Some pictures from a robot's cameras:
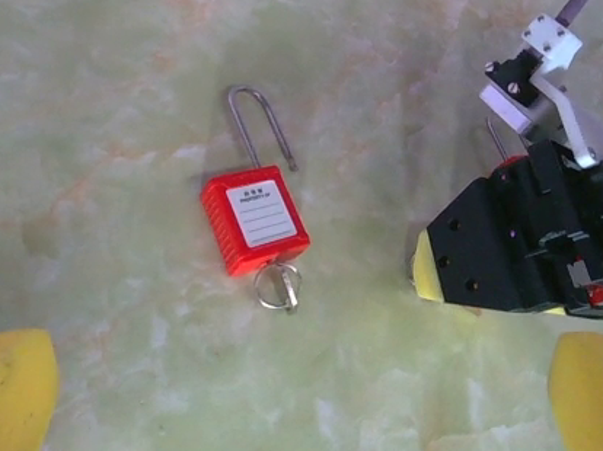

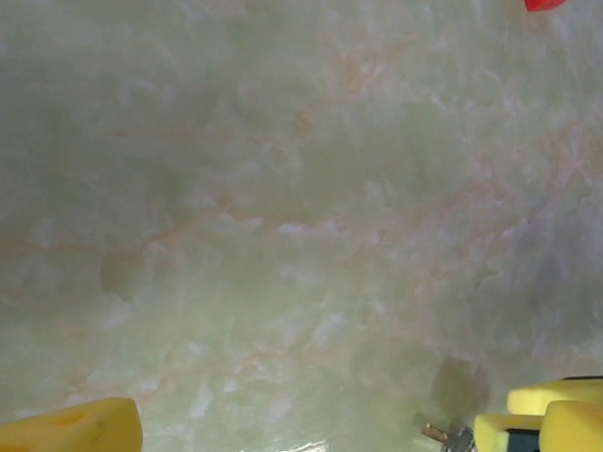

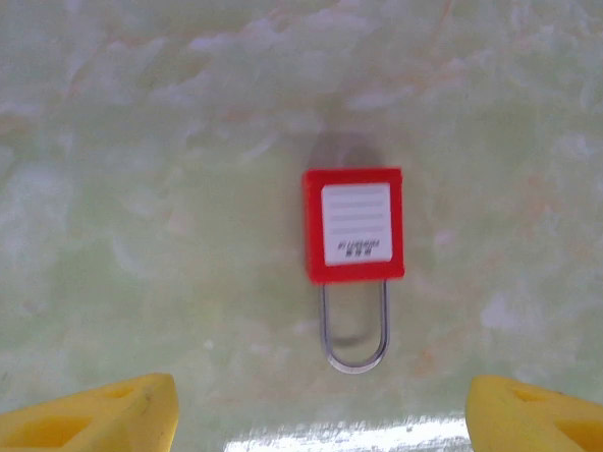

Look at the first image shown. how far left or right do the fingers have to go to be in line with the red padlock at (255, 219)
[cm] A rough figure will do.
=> Probably 2 cm left.
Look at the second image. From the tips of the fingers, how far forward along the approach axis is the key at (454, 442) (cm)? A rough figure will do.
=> I'd say 11 cm.
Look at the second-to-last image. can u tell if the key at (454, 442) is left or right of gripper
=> I'd say right.
